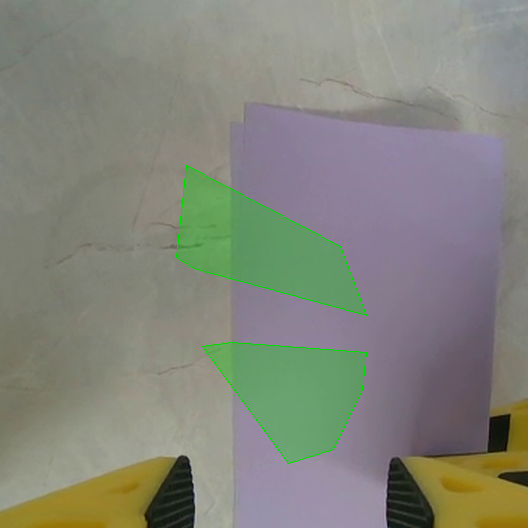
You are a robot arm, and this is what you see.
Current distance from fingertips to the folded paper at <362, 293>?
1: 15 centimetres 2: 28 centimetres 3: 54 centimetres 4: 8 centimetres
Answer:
4
